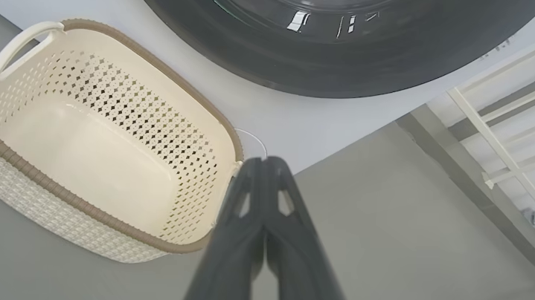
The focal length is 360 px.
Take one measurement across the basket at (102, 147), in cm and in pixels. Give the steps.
Physical size ≈ 23.6 cm
Endpoints: (51, 230), (158, 59)
Apparent size = √((158 − 51)² + (230 − 59)²) = 202 px
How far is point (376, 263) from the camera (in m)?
0.814
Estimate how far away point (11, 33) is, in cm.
50.1
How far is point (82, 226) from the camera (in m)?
0.370
